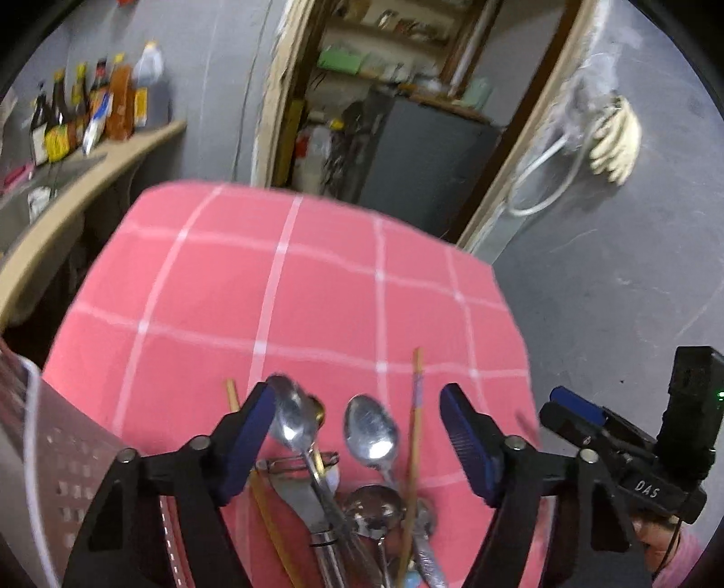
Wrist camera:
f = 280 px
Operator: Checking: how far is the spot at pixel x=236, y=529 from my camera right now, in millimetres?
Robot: Depth: 130 mm.
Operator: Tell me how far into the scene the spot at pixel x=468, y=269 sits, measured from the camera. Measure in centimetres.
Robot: Around 37.7 cm.
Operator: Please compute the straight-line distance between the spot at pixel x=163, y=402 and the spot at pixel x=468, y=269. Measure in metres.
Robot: Around 0.394 m.
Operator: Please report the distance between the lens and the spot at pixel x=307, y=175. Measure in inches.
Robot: 59.3 in or so.
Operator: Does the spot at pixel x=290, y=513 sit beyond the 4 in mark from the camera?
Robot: Yes.
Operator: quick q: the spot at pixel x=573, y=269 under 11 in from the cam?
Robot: No.
